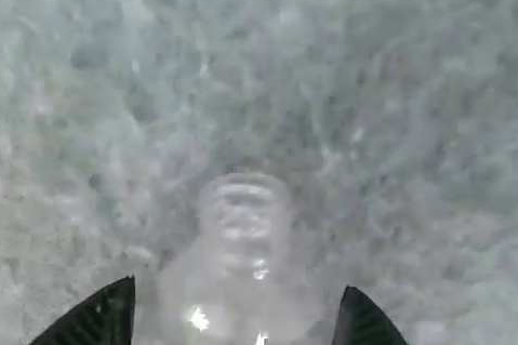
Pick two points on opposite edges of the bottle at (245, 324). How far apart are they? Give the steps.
Real size ≈ 4.4 cm
Endpoints: (159, 324), (318, 324)
Size in pixels = 318 − 159 = 159 px
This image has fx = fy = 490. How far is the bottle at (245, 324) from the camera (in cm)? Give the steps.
Distance = focal length × real size ÷ size in pixels = 490 × 4.4 ÷ 159 = 13.6 cm
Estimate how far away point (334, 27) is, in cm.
10.5
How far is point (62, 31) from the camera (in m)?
0.111
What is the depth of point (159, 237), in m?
0.134
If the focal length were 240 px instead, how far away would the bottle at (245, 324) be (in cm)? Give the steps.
Distance = focal length × real size ÷ size in pixels = 240 × 4.4 ÷ 159 = 6.6 cm
